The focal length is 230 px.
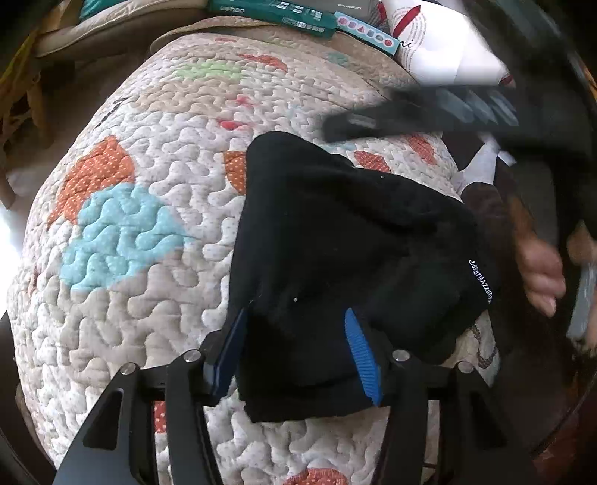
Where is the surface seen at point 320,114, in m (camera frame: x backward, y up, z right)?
(-0.276, 0.187, 0.034)

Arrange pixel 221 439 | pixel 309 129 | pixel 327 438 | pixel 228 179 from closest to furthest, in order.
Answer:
pixel 221 439
pixel 327 438
pixel 228 179
pixel 309 129

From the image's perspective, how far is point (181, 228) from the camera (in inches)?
5.48

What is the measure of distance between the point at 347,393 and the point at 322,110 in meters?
0.330

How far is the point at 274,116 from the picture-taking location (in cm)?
23.2

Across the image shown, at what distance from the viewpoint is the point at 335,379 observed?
0.392 feet

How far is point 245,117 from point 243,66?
0.147 metres

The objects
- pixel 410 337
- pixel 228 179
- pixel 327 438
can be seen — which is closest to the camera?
pixel 327 438

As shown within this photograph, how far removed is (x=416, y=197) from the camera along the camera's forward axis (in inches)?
8.51

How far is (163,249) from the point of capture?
12.8cm

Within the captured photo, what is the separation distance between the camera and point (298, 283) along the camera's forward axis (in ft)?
0.447

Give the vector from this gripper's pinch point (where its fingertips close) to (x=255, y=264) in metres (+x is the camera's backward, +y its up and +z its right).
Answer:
(-0.002, 0.026, -0.023)

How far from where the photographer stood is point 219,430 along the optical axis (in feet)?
0.315

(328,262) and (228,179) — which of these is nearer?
(328,262)

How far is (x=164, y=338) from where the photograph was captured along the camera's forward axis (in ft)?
0.351

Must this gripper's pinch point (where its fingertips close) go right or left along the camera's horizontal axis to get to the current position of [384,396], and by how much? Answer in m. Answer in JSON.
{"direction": "right", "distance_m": 0.028}

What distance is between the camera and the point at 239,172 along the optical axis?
179 mm

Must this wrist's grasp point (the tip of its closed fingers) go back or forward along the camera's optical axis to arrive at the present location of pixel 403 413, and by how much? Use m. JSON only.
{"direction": "back", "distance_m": 0.084}

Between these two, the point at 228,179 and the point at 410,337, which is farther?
the point at 228,179

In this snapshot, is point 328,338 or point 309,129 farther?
point 309,129

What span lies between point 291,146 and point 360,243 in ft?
0.280

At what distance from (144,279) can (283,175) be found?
0.110 meters

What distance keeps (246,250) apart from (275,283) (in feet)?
0.087

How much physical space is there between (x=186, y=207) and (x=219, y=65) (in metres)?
0.257

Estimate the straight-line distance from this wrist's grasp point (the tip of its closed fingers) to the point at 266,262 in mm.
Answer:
32

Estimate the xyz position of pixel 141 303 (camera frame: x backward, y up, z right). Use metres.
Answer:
(-0.109, -0.032, -0.090)

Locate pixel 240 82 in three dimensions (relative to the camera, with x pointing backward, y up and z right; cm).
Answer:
(-23.4, 21.8, -7.3)
